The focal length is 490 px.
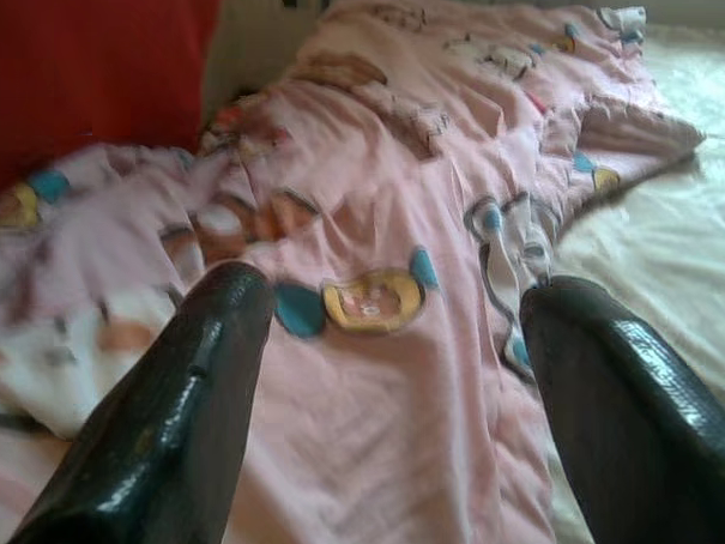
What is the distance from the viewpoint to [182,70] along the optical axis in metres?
0.558

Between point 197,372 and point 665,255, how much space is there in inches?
22.94

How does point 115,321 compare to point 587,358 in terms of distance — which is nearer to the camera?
point 587,358

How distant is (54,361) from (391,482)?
0.195 metres

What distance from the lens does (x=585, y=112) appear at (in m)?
0.616

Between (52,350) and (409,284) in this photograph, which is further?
(409,284)

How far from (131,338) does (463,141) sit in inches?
18.44

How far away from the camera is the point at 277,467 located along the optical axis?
26.2 cm

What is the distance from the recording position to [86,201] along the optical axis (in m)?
0.419

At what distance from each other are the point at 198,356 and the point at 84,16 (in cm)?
42.3

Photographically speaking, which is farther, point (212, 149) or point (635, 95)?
point (635, 95)

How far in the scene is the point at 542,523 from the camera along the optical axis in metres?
0.297

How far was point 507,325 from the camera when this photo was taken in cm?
39.2

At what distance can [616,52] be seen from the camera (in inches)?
37.81

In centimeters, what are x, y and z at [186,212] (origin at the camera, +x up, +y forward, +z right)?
(5.8, 47.3, -17.4)

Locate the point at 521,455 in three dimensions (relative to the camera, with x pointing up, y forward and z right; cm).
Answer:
(-12.4, 32.5, 10.7)

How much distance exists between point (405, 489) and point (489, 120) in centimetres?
56.3

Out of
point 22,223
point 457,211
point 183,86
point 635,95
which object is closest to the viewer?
point 22,223

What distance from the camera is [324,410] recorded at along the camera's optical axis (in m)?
0.298

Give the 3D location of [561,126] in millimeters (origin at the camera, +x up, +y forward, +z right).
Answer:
(179, 589, 244)

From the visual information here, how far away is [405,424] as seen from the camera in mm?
304

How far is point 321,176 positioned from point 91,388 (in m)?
0.348

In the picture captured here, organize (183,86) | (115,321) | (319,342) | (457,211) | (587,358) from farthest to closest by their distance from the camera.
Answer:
(183,86), (457,211), (319,342), (115,321), (587,358)
